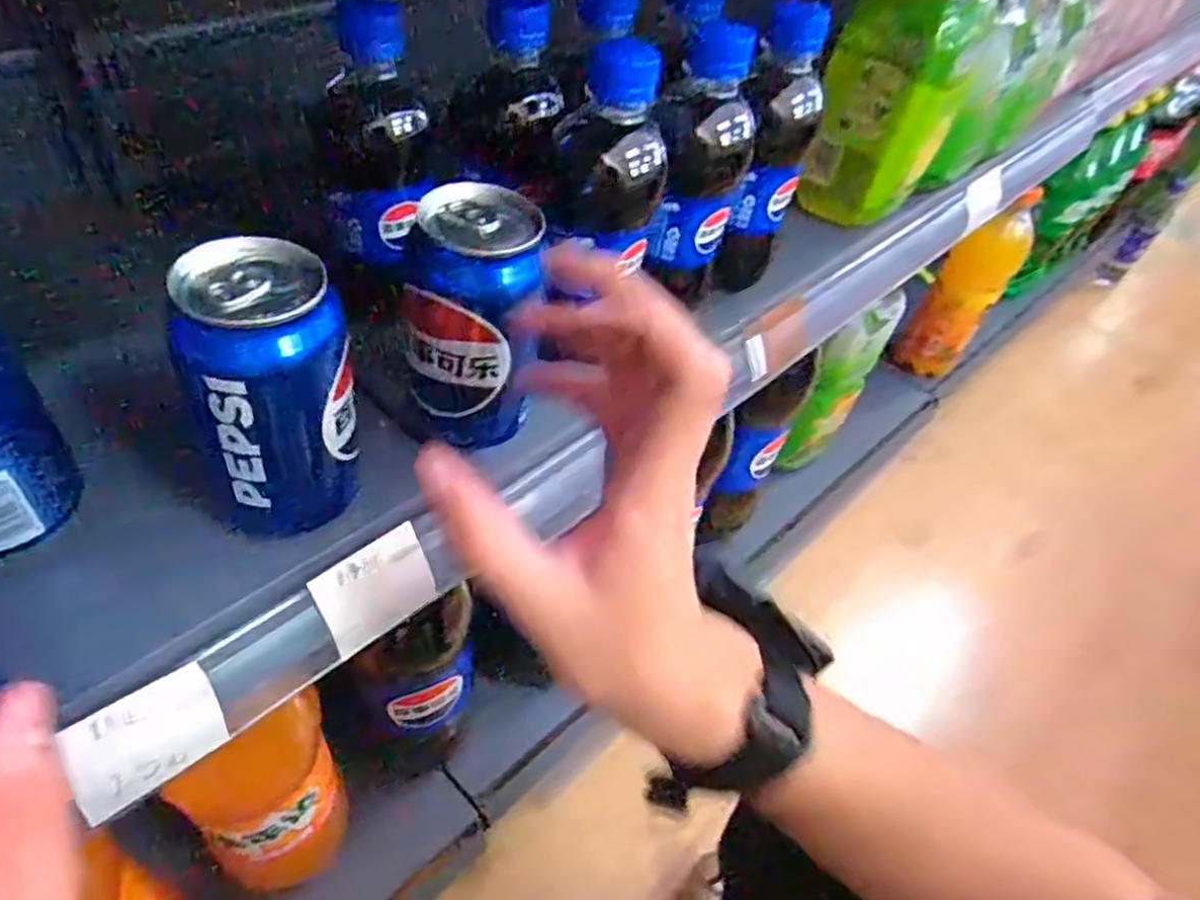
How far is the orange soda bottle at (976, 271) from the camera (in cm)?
104.0
